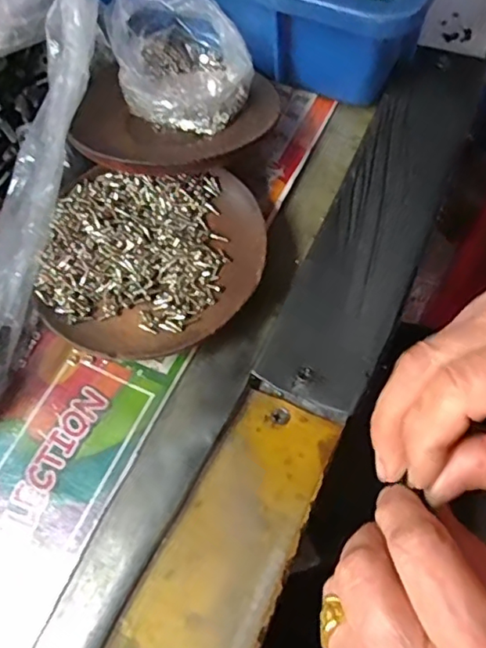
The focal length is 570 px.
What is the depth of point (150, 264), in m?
0.27
